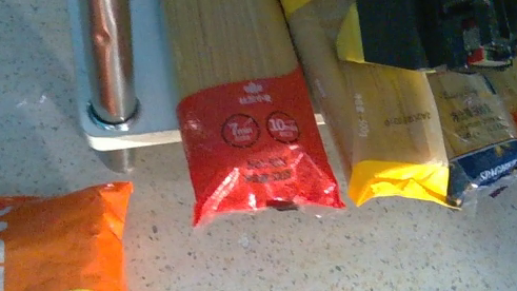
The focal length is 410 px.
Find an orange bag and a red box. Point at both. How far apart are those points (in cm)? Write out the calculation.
Orange bag: pixel (18, 249), depth ≈ 21.4 cm
Red box: pixel (239, 91), depth ≈ 23.4 cm
Gap in the image plane ≈ 14.5 cm
Depth gap = 23.4 - 21.4 = 2.0 cm
Straight-line distance = √(gap in the image plane² + depth gap²) = √(14.5² + 2.0²) = 14.6 cm
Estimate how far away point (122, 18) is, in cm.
17.7
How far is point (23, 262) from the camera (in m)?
0.213
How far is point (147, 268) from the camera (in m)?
0.272
